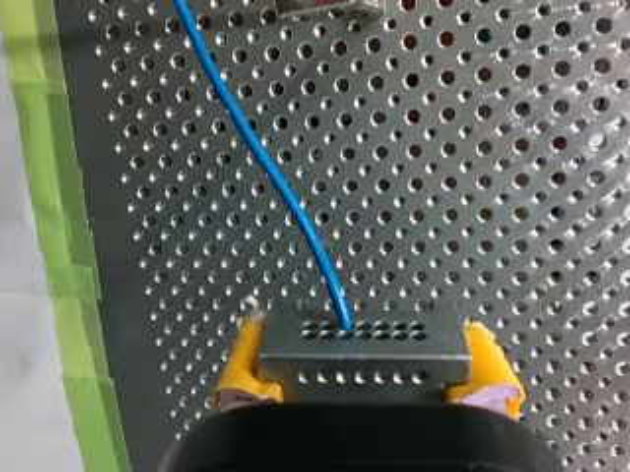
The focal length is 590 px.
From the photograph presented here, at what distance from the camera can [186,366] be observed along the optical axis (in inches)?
17.22

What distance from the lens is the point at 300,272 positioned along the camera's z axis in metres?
0.39

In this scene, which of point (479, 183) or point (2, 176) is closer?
point (479, 183)

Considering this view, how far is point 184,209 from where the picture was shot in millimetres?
398

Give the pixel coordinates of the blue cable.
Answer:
[268, 166]

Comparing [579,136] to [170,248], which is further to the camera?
[170,248]

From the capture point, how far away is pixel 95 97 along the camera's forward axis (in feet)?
1.28

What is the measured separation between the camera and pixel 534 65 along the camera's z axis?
31.5 cm

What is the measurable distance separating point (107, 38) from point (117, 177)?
87 mm

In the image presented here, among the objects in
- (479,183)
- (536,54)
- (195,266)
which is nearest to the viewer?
(536,54)

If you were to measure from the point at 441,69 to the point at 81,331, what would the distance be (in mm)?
318

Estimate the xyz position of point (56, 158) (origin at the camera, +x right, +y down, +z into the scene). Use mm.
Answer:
(-172, -52, 412)

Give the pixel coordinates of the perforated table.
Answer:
[577,197]

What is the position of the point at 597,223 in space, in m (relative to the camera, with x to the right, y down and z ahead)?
(0.161, -0.007, 0.329)

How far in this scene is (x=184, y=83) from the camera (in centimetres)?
37.2

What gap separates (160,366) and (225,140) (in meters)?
0.18

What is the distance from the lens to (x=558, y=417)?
0.37m

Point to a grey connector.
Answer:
(361, 341)

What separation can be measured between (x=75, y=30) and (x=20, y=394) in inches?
11.43

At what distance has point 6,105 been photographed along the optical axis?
16.24 inches
